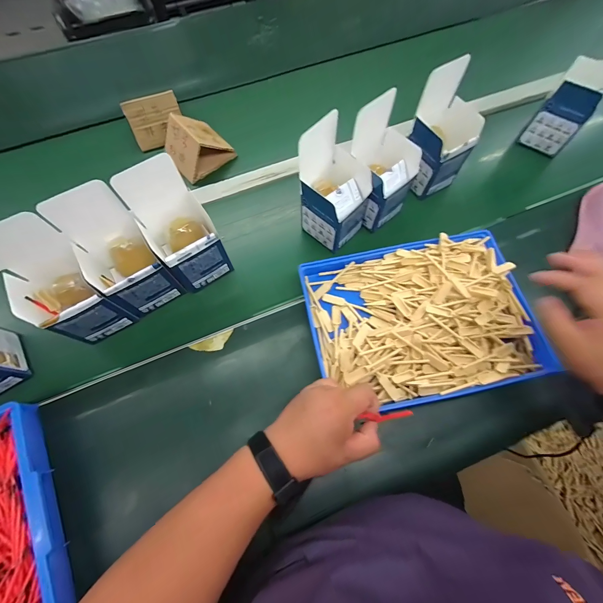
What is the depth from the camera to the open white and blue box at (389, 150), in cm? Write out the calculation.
Edges: (376, 98), (396, 214)
True size across the line of sight ≈ 19.0 cm
Apparent size = √((396 - 376)² + (214 - 98)²) = 118 px
Focal length ≈ 290 px
Distance = focal length × true size / apparent size = 290 × 19.0 / 118 = 46.7 cm
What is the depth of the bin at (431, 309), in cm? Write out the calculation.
Edges: (314, 344), (525, 299)
True size across the line of sight ≈ 32.6 cm
Apparent size = √((525 - 314)² + (344 - 299)²) = 216 px
Distance = focal length × true size / apparent size = 290 × 32.6 / 216 = 43.8 cm
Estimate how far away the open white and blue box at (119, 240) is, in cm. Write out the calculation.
Edges: (68, 190), (154, 311)
True size across the line of sight ≈ 21.2 cm
Apparent size = √((154 - 68)² + (311 - 190)²) = 148 px
Distance = focal length × true size / apparent size = 290 × 21.2 / 148 = 41.5 cm
